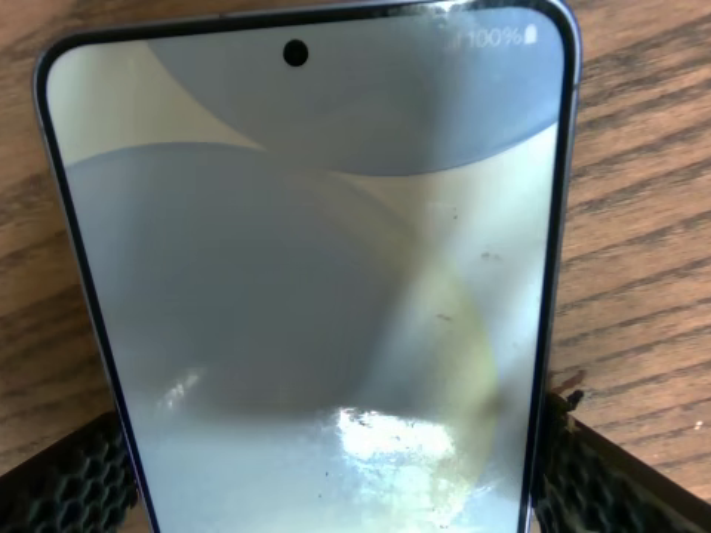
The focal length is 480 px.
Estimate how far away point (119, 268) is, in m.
0.075
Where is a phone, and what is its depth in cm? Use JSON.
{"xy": [311, 154], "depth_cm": 6.8}
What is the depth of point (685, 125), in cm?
7.5
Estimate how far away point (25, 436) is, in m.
0.099
